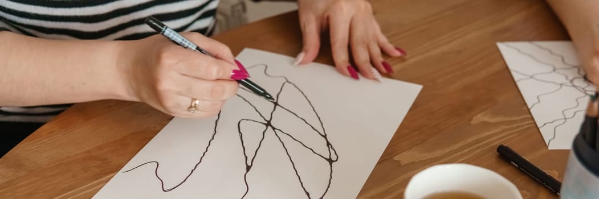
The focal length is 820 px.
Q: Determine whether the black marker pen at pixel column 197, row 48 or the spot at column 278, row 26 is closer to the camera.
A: The black marker pen at pixel column 197, row 48.
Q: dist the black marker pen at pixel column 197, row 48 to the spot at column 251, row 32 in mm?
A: 179 mm.
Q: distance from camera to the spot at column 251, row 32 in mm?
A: 882 mm.
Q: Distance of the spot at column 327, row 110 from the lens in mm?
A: 758 mm.
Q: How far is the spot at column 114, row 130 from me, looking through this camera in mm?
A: 740 mm.
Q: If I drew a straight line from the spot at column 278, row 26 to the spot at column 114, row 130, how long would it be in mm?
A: 240 mm.
